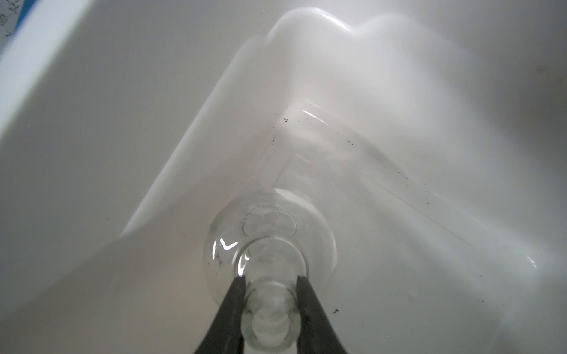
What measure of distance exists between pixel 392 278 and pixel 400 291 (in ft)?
0.041

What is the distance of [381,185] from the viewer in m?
0.204

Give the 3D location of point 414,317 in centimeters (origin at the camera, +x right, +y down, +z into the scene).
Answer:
(12.2, 12.3, 19.9)

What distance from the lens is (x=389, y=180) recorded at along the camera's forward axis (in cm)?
20.4

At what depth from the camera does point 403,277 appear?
20.1 centimetres

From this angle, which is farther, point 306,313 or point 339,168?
point 339,168

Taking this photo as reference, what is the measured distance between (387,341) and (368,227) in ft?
0.326

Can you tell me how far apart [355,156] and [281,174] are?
2.95 inches

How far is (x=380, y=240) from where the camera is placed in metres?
0.203

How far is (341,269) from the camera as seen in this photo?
0.201 meters

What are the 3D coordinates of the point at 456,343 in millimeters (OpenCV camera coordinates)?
(158, 143, 197)

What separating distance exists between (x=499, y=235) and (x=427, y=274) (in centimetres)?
7.5

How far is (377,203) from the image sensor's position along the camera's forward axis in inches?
8.04

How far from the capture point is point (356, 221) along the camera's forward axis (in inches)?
8.02

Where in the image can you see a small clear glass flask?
(268, 228)

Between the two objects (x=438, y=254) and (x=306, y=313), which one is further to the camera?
(x=438, y=254)

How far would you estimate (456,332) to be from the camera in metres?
0.198
